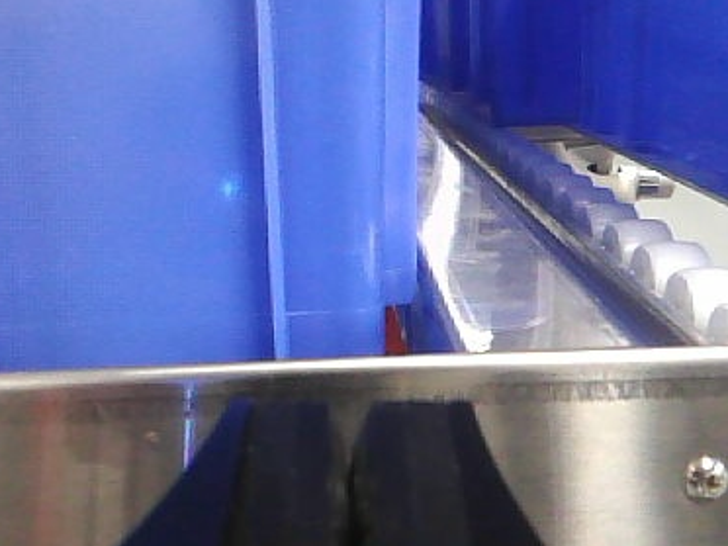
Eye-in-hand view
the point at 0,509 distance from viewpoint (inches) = 7.9
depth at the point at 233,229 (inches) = 8.8
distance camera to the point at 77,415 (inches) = 8.1
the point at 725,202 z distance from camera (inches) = 16.6
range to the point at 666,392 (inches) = 8.4
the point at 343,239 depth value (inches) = 9.0
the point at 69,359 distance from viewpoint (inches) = 8.9
